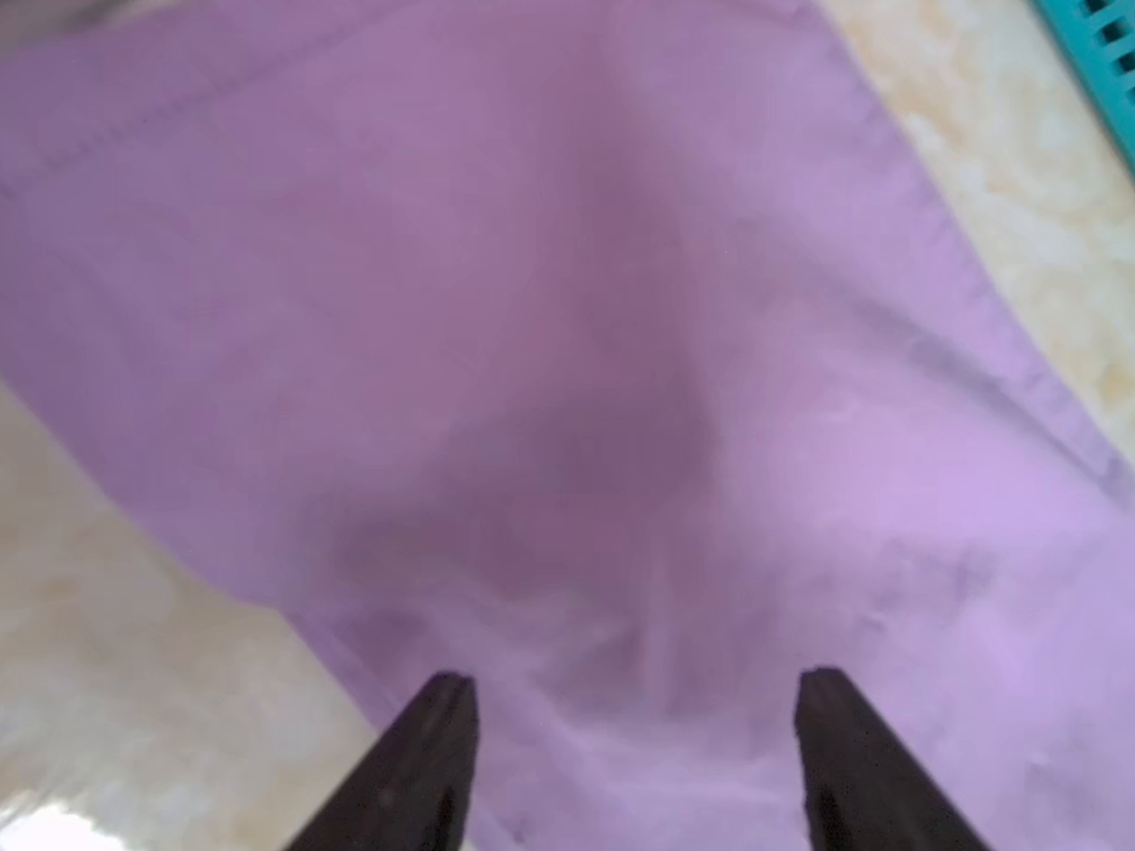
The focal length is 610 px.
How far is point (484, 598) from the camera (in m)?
0.123
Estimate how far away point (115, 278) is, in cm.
10.9
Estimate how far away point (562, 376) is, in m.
0.134
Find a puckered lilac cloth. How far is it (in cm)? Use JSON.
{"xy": [463, 261], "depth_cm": 12.9}
